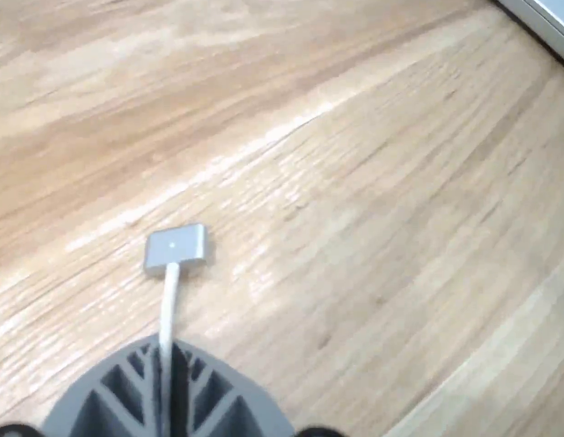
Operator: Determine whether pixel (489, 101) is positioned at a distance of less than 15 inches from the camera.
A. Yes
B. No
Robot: A
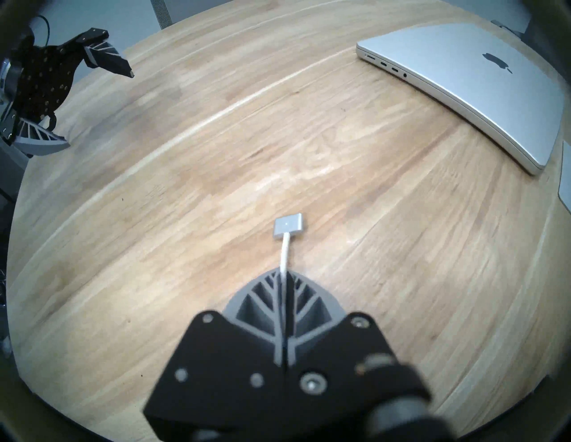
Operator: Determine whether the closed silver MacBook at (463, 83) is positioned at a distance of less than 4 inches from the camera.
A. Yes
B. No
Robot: B
